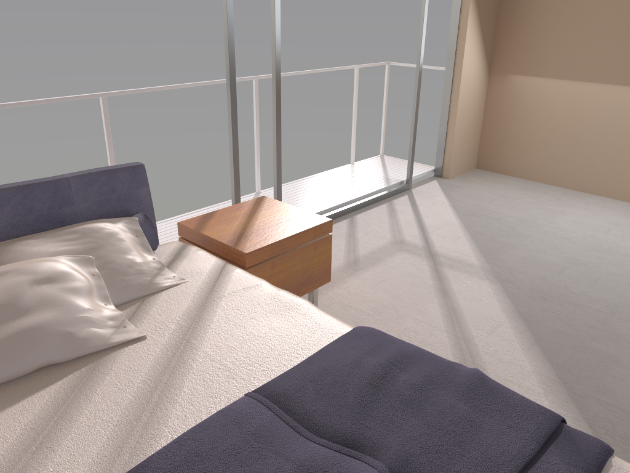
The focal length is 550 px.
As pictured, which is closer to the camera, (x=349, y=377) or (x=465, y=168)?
(x=349, y=377)

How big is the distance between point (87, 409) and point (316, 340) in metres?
0.76

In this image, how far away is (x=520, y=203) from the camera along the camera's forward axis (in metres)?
4.98

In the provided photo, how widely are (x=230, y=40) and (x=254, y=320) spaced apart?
1954 millimetres

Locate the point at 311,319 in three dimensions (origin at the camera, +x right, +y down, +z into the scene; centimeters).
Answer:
(-1, 31, 204)

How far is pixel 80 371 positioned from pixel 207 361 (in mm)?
396

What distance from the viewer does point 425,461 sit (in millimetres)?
1380

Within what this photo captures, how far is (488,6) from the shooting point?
205 inches

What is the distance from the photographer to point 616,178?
507 cm

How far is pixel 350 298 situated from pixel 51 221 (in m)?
1.73

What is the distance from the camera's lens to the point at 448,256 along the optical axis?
3.91m

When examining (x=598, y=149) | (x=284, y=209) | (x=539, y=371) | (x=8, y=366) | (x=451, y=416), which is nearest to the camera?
(x=451, y=416)

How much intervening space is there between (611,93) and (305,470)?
4.83 meters

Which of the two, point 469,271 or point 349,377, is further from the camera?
point 469,271

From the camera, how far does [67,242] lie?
215 centimetres

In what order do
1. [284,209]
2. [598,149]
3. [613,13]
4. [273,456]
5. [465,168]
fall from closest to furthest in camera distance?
[273,456]
[284,209]
[613,13]
[598,149]
[465,168]

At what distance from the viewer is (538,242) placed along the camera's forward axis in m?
4.16

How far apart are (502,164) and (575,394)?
3.65 m

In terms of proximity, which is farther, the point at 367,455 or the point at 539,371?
the point at 539,371

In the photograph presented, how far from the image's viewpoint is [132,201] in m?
2.58

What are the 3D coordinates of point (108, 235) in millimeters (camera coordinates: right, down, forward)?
(-853, -4, 2256)

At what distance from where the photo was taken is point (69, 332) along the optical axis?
5.88 feet

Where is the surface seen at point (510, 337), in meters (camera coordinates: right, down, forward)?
(1.07, 0.55, 2.97)
